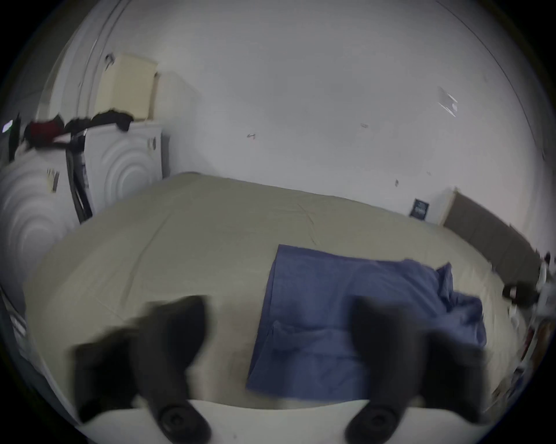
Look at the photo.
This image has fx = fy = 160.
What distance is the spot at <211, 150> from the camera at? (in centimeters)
92 cm
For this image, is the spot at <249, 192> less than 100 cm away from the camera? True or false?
True
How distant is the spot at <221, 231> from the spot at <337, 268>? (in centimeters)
32 cm
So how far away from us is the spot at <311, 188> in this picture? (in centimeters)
100 cm
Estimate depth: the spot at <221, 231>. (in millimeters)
448 mm
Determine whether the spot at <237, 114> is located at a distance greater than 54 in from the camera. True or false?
False
